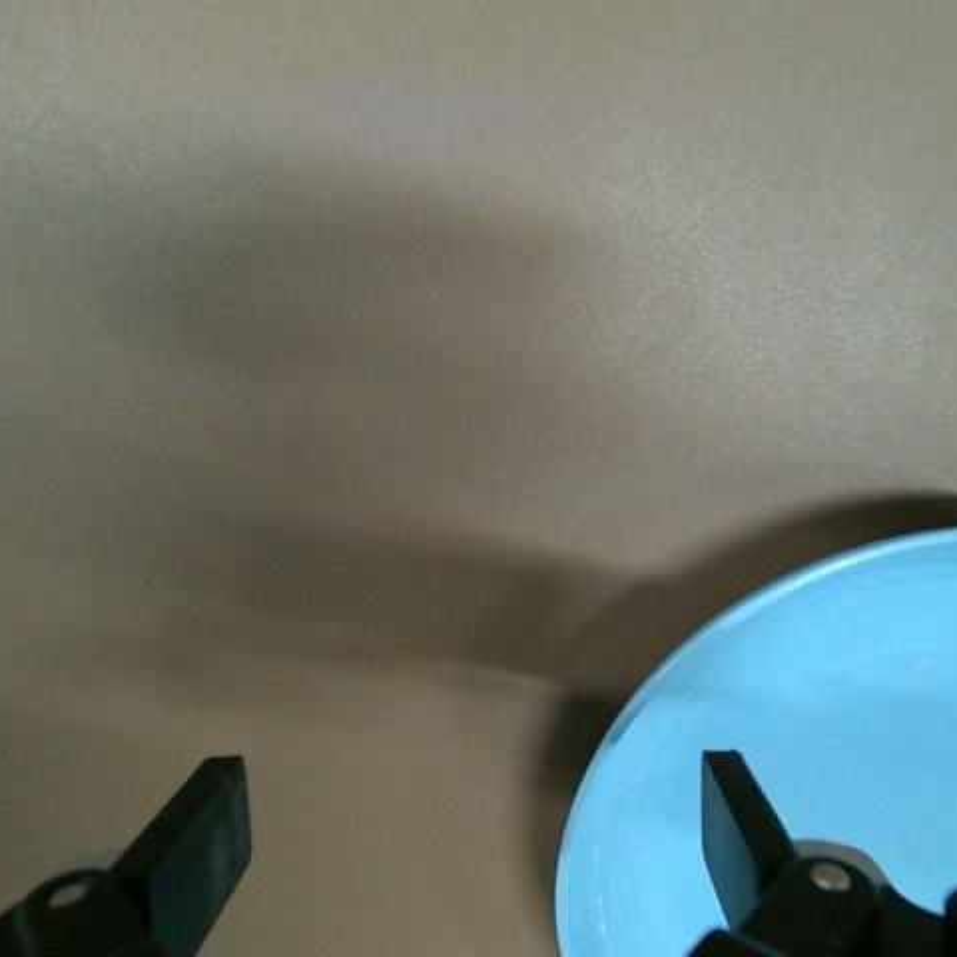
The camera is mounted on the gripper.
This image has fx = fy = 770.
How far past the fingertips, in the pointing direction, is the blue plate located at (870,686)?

3.6 centimeters

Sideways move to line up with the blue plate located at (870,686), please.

right 10.1 centimeters

